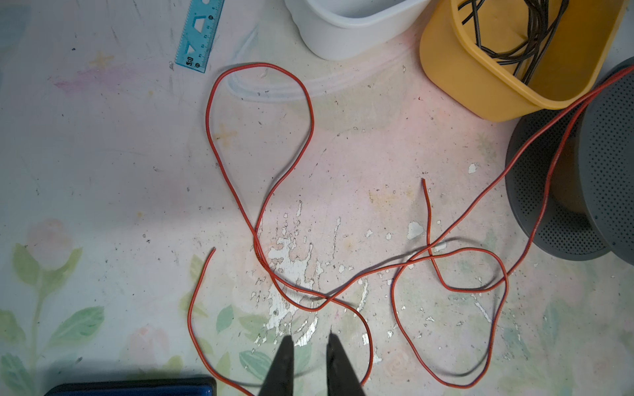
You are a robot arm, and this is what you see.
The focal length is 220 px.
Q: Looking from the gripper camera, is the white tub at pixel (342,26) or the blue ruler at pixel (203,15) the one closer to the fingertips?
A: white tub
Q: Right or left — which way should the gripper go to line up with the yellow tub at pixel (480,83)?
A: right
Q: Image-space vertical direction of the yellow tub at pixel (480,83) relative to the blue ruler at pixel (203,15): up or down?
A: down
